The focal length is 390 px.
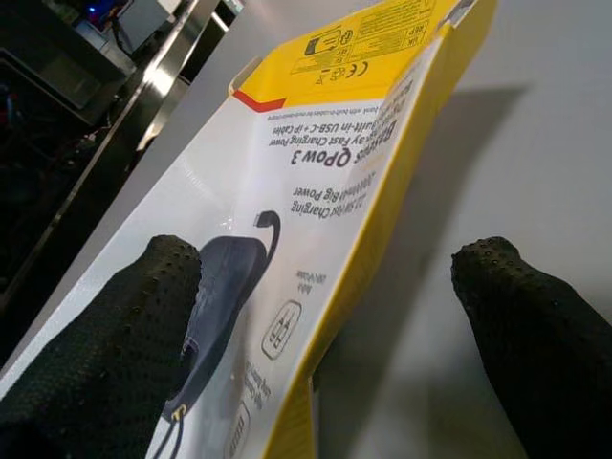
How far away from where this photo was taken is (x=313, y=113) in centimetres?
14.0

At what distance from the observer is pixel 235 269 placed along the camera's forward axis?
0.134m

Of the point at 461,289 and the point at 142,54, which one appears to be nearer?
the point at 461,289

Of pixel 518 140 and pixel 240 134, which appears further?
pixel 240 134

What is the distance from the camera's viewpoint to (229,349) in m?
0.117

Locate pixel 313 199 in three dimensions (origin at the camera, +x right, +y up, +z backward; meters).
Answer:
(0.002, 0.008, -0.123)

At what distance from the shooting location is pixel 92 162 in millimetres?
708

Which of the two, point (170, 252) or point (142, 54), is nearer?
point (170, 252)

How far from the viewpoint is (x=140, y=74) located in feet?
2.850

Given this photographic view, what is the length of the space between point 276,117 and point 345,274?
0.098m

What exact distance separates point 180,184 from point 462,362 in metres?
0.119

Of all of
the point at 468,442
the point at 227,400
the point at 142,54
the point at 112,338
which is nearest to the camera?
the point at 112,338

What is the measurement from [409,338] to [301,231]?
43mm

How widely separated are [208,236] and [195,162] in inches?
1.45

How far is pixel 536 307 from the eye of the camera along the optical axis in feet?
0.222

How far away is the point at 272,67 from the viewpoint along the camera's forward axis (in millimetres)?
174

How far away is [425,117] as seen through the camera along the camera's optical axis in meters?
0.090

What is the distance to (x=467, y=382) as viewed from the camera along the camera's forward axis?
8.9 centimetres

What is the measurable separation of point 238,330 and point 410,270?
5.5cm

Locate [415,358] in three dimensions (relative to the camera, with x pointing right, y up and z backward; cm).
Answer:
(2.8, -3.4, -9.9)

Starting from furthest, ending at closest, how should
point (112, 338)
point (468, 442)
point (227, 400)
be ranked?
point (227, 400)
point (468, 442)
point (112, 338)

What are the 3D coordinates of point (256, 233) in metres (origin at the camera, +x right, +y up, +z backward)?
(-0.018, -0.003, -0.135)
